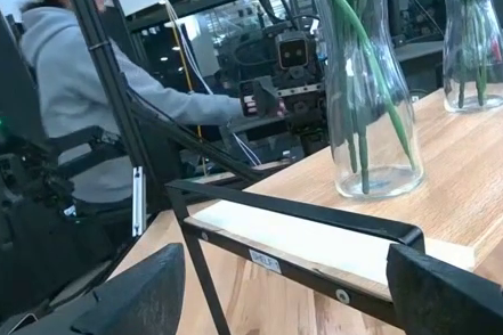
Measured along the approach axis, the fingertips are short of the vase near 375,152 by 13 cm.
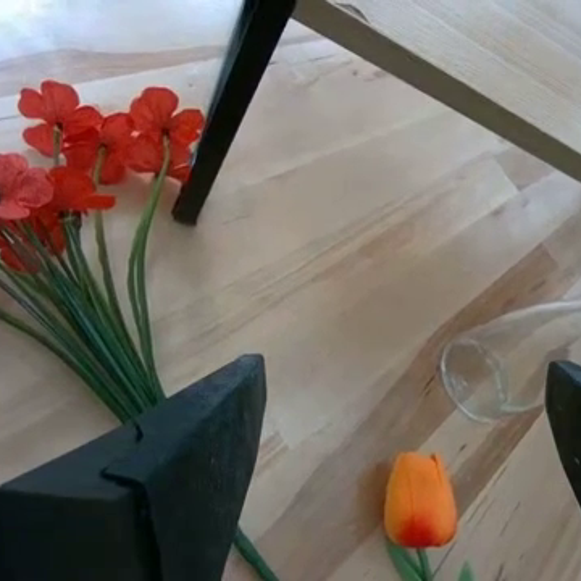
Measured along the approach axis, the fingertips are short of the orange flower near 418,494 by 11 cm.
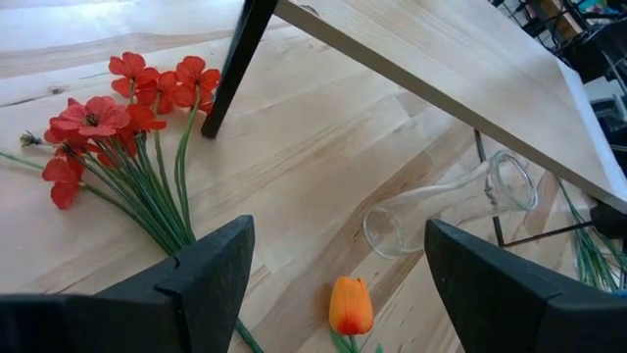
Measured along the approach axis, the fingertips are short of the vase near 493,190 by 12 cm.
